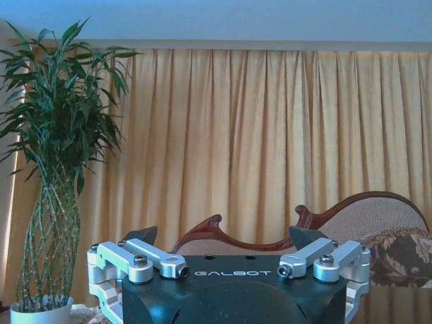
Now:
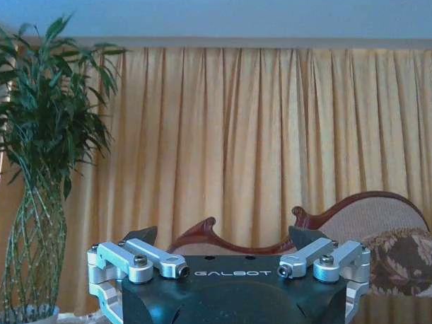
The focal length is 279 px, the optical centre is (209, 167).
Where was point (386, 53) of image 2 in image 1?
[391, 55]
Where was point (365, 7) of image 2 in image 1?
[370, 12]
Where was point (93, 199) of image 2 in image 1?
[104, 196]
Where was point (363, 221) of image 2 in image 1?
[364, 220]
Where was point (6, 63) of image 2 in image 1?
[24, 66]
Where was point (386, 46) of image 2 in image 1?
[389, 49]
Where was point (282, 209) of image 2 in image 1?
[286, 207]
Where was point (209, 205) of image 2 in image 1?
[215, 203]
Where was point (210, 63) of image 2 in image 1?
[217, 64]
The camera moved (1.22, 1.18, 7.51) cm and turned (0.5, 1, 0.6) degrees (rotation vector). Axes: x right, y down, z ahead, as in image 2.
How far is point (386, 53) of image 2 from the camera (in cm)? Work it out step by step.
In image 1: (391, 55)
Lens distortion: small
Without the rotation = (391, 55) rotated by (-0.5, -1, -0.6) degrees = (382, 57)
Parallax in x = 382 - 386 = -4 px, too small to triangulate
Depth by eye ≈ 246.2 cm
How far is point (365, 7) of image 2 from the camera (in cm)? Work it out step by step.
In image 1: (370, 12)
Lens distortion: small
Without the rotation = (370, 12) rotated by (-0.5, -1, -0.6) degrees = (361, 15)
Parallax in y = 15 - 7 = 8 px, too small to triangulate
Depth by eye ≈ 180.5 cm
